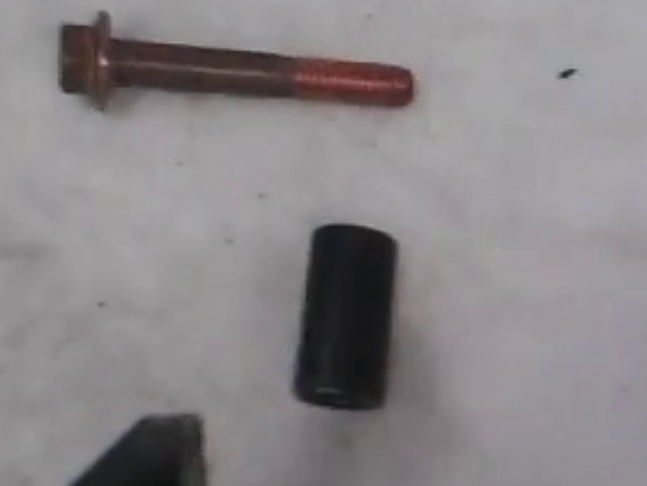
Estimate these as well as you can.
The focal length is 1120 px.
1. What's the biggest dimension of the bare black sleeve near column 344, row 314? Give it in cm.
Approx. 3.6 centimeters
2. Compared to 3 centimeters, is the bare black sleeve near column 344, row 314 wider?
No
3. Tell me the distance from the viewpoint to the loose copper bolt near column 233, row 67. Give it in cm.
Approx. 23.4 centimeters
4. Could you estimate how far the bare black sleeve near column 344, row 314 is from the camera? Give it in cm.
Approx. 21.6 centimeters
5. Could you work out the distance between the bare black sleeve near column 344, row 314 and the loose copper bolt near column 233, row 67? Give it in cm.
Approx. 5.8 centimeters
